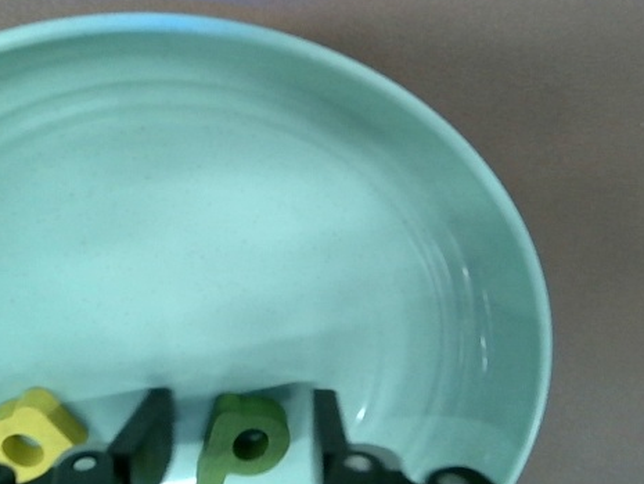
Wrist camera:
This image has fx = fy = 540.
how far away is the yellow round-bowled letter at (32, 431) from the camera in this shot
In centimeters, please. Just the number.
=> 14.5
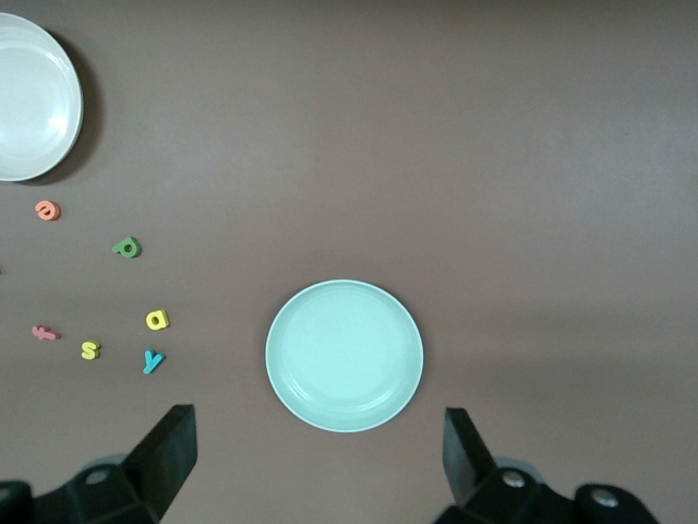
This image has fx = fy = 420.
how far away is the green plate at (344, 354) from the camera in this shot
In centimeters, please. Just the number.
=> 55.0
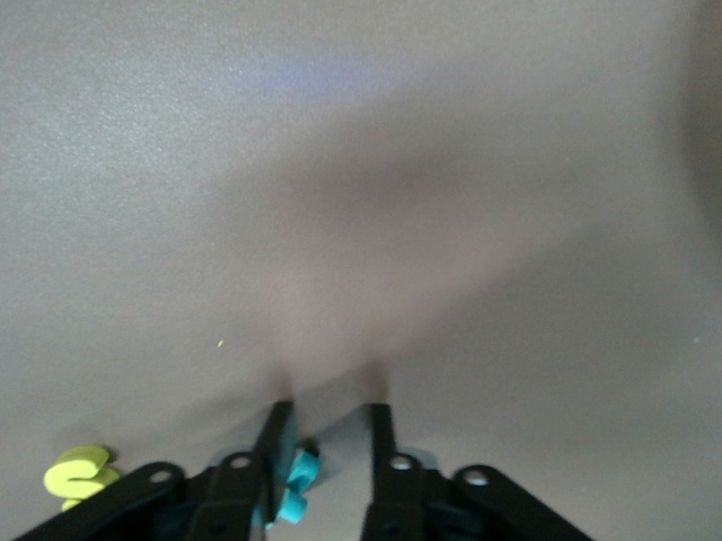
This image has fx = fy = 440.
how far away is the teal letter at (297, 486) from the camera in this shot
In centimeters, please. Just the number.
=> 15.5
